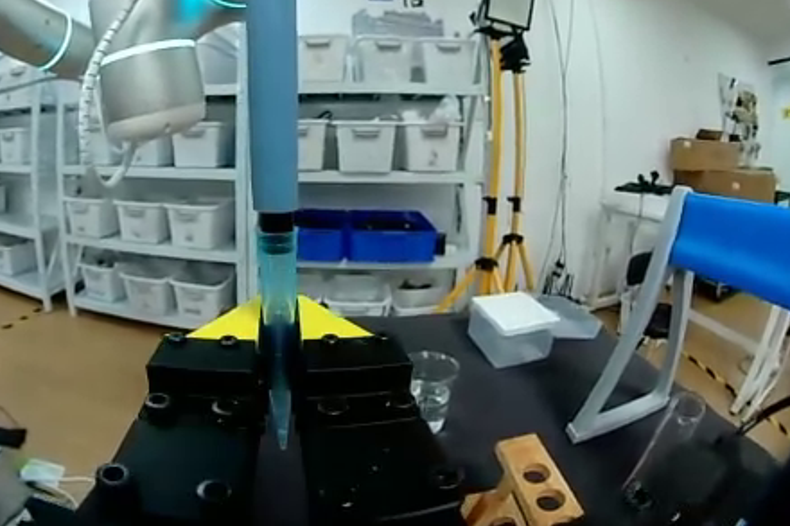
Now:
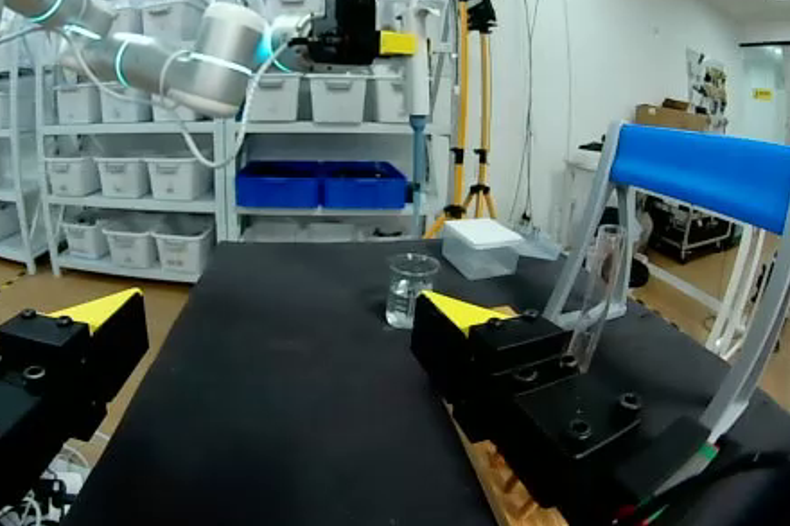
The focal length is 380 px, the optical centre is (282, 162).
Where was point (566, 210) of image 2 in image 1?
[601, 255]
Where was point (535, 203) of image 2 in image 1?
[570, 249]
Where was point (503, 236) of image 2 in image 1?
[537, 316]
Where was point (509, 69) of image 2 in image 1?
[542, 109]
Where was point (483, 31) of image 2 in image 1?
[516, 70]
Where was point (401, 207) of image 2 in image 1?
[430, 260]
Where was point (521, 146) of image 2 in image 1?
[556, 190]
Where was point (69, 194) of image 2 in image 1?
[87, 235]
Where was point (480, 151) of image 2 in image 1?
[513, 199]
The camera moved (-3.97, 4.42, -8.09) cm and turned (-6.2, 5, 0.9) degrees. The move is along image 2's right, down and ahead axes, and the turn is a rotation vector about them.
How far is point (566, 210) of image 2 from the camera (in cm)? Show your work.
Same point in image 1: (601, 255)
Lens distortion: too large to triangulate
Estimated depth ≈ 225.3 cm
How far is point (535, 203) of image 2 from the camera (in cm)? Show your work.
Same point in image 1: (570, 249)
Lens distortion: too large to triangulate
Estimated depth ≈ 231.7 cm
